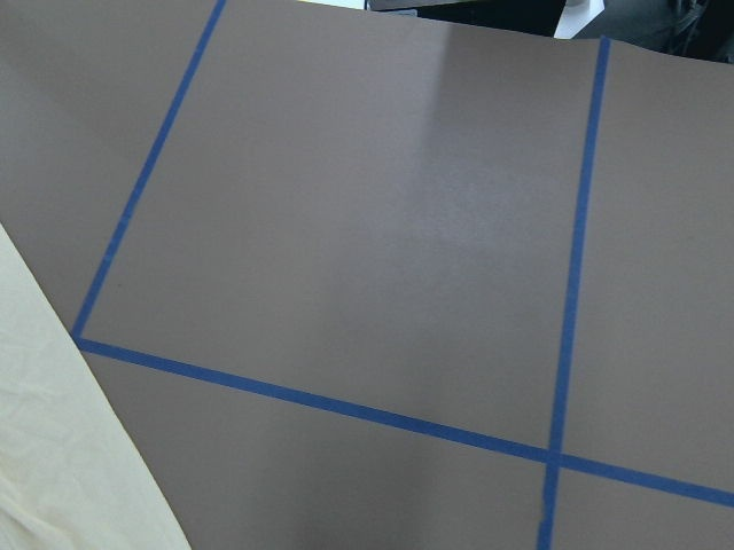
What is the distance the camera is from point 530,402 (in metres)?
0.408

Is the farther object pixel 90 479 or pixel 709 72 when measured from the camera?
pixel 709 72

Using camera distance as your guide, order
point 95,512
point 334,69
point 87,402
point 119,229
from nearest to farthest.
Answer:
point 95,512 → point 87,402 → point 119,229 → point 334,69

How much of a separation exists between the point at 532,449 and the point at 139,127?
45.9cm

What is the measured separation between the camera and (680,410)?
400mm

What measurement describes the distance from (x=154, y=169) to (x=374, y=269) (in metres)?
0.234

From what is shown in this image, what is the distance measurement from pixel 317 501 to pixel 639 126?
428 millimetres

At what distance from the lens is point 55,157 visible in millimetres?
513

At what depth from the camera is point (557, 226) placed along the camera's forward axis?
45.6cm

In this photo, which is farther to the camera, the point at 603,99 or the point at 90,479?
the point at 603,99

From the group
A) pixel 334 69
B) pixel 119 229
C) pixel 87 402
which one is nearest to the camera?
pixel 87 402

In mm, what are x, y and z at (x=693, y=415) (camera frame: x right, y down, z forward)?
(245, 107, 398)

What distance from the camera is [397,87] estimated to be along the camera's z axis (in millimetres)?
517

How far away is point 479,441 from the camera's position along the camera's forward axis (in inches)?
15.79

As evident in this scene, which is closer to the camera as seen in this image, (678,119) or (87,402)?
(87,402)

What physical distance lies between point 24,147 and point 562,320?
528 mm

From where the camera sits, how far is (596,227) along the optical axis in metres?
0.454

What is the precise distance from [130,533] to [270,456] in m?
0.115

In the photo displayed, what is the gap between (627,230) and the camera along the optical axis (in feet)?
1.481

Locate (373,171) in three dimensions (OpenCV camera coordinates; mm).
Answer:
(4, -94, 486)

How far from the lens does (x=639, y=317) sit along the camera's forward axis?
1.396 feet

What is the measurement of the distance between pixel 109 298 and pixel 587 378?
40.1 centimetres

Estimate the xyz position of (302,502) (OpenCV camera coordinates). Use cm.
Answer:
(-4.9, 17.0, 39.4)
